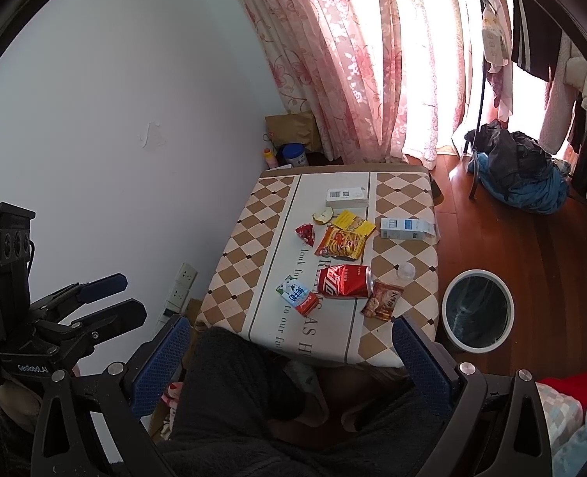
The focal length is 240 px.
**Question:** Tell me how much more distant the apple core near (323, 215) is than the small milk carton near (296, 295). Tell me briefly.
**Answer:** About 13.6 cm.

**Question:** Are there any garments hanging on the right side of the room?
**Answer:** Yes, several garments are hanging on the right side of the room.

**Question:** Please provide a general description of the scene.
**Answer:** The photo shows a room in which assorted small packets and boxes are spread over a surface with a checkered pattern along its sides. Patterned curtains hang at a bright window, and clothes hang to the right above a dark floor. Parts of a black and blue gripper are visible at the edges of the view.

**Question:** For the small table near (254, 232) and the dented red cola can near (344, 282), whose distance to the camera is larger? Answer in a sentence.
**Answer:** The small table, it's more distant.

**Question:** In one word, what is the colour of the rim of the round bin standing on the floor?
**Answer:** White

